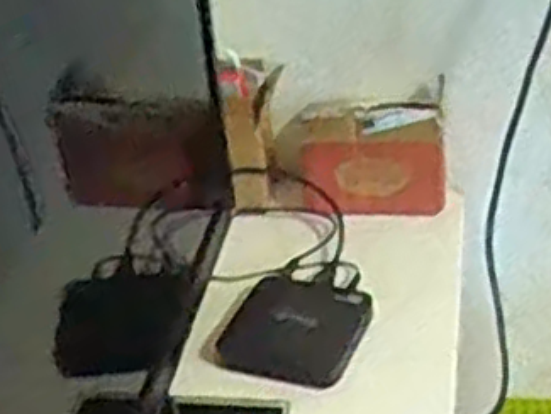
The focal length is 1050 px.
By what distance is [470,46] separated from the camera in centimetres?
95.6

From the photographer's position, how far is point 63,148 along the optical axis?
1022 mm

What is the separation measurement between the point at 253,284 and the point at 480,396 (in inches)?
13.73

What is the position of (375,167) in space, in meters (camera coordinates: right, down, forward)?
(0.093, -0.037, 0.966)

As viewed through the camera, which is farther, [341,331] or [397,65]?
[397,65]

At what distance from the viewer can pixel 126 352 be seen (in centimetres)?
81.3

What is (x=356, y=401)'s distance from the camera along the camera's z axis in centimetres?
77.3

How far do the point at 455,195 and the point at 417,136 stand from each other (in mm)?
75

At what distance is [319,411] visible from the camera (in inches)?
30.29

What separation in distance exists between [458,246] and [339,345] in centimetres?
20.7

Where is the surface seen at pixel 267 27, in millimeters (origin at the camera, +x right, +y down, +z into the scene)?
(-8, -171, 1008)

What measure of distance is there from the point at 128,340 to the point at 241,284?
0.392ft

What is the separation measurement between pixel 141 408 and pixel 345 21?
1.509 feet

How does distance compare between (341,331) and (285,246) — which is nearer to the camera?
(341,331)

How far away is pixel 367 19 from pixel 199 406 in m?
0.436

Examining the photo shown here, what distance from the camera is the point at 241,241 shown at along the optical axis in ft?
3.420

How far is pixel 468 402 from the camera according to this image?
111.9 centimetres

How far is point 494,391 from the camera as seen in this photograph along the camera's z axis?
1098mm

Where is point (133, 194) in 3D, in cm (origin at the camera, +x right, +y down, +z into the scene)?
(-13.8, -1.2, 103.5)

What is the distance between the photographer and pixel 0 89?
1.010 m

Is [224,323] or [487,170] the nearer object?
[224,323]
